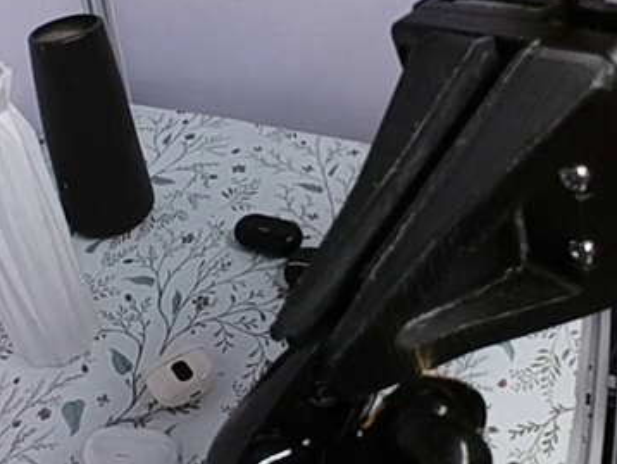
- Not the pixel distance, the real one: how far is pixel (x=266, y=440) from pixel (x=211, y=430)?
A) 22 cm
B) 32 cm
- B
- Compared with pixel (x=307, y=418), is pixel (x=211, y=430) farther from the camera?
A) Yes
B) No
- A
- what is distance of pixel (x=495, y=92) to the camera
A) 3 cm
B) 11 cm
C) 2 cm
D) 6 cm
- B
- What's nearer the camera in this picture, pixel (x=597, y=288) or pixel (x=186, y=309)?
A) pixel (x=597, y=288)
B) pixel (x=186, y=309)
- A
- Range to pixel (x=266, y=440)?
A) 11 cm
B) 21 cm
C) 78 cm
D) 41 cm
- A
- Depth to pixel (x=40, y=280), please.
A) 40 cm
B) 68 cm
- A
